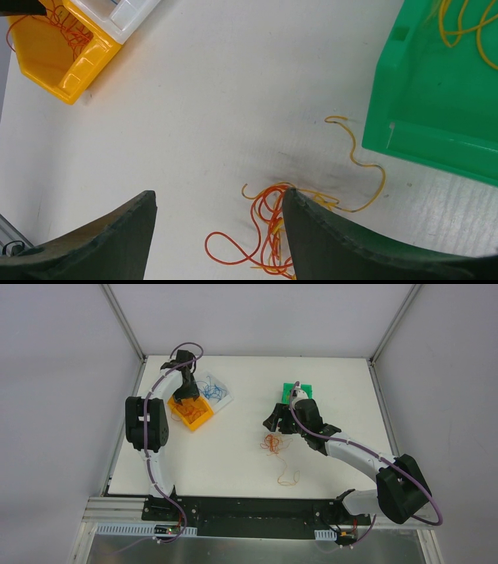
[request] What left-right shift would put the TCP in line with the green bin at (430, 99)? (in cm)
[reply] Roughly 14.4cm to the right.
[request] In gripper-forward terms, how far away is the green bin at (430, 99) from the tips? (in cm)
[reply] 7.4cm from the fingertips.
